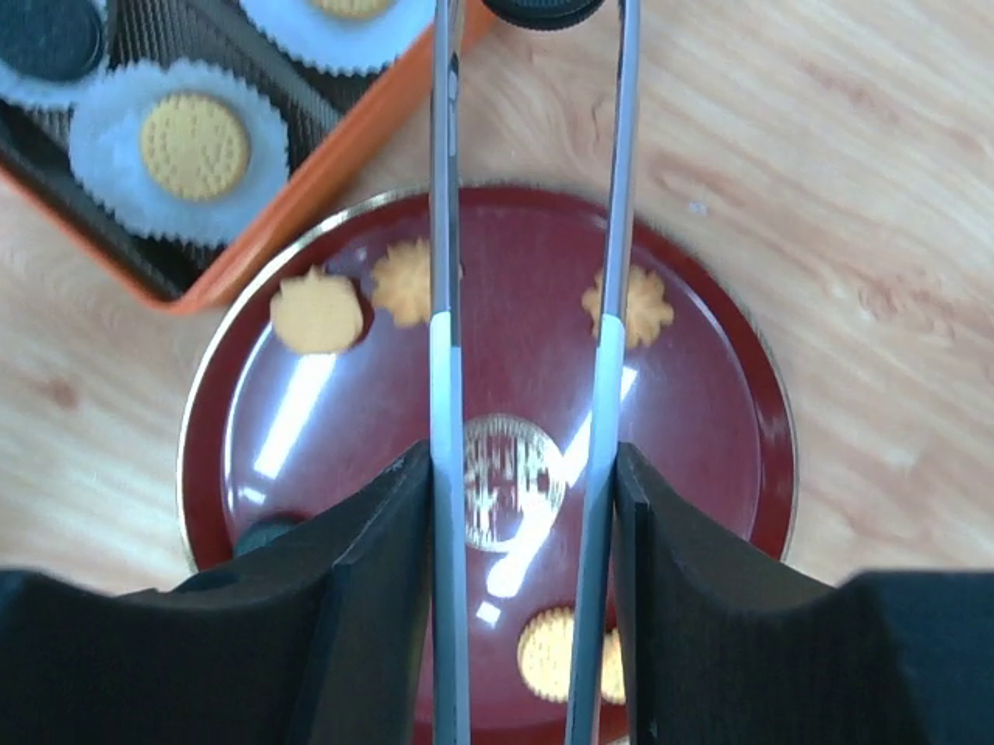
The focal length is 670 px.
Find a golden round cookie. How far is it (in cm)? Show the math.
Position in the image: (194, 148)
Edges: (140, 147), (249, 147)
Span in pixels = 249 − 140 = 109 px
Real span ≈ 4.9 cm
Distance from the camera = focal length × real span / span in pixels = 670 × 4.9 / 109 = 30.1 cm
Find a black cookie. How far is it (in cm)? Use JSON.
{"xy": [44, 34], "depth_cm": 29.1}
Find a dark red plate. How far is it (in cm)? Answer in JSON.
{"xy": [300, 422], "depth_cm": 33.4}
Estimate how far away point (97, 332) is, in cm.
32.6
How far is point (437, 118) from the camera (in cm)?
14.8
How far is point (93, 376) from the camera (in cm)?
32.8
